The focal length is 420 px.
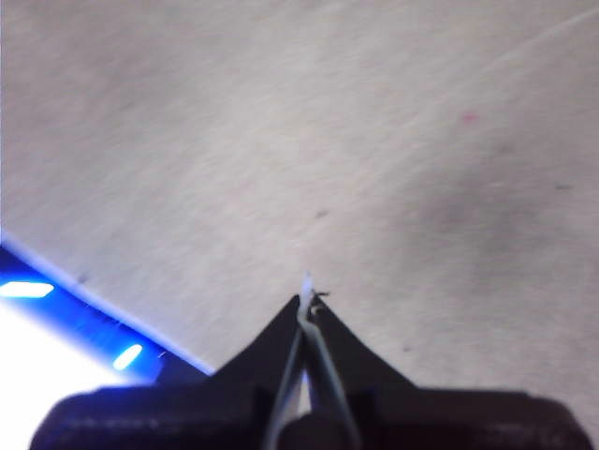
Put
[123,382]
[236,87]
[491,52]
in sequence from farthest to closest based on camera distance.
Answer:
[491,52]
[236,87]
[123,382]

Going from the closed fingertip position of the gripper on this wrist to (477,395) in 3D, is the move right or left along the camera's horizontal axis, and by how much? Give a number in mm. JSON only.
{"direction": "right", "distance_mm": 23}

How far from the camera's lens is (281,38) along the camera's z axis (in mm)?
303

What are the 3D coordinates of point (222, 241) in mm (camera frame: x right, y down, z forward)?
(-58, 12, 288)

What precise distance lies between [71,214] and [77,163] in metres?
0.033

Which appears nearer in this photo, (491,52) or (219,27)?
(219,27)

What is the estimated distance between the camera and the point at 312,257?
296 millimetres

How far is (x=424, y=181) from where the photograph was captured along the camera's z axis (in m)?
0.310

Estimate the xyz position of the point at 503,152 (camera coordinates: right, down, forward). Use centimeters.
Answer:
(14.8, -5.4, 32.0)

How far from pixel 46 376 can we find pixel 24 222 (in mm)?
98

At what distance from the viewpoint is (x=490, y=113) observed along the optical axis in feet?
1.051

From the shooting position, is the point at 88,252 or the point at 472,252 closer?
the point at 88,252

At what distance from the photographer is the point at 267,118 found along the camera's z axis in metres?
0.298

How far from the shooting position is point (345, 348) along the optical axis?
94 mm

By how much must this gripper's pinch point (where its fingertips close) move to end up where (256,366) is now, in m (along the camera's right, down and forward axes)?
(-0.010, 0.003, -0.048)

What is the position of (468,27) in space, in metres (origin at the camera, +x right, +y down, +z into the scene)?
(0.123, -0.149, 0.323)

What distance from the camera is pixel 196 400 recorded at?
0.181 ft

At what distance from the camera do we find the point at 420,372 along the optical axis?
0.987 ft

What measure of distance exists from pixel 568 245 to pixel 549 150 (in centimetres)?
7.4

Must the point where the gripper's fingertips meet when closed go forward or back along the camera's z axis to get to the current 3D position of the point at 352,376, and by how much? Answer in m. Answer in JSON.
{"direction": "back", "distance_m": 0.051}

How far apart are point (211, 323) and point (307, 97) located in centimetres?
17.2

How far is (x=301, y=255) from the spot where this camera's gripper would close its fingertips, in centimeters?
16.1

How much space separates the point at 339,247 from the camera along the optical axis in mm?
299

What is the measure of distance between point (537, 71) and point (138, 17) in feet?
0.973

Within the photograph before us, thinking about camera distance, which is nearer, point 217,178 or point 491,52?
point 217,178

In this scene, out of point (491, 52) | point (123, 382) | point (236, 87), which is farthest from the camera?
point (491, 52)

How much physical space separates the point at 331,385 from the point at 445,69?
29.3cm
